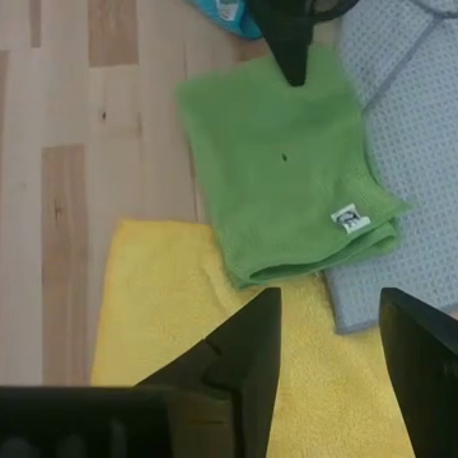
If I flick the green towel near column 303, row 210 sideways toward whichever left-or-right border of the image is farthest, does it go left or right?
left
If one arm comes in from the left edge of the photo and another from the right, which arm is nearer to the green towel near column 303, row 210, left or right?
right
